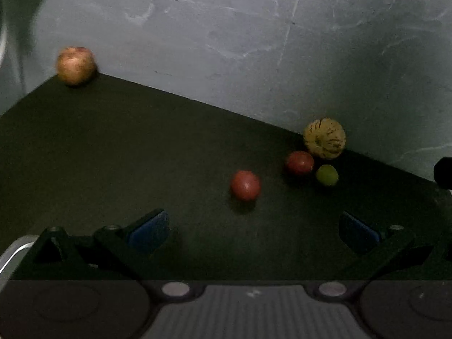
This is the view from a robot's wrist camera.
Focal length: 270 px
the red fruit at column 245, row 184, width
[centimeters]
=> 3.0 centimeters
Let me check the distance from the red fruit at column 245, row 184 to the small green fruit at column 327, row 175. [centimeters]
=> 9.7 centimeters
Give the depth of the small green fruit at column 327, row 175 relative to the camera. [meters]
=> 0.290 meters
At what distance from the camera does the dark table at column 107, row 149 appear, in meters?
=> 0.274 meters
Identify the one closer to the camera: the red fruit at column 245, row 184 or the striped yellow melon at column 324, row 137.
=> The red fruit
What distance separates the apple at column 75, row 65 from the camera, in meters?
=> 0.313 meters
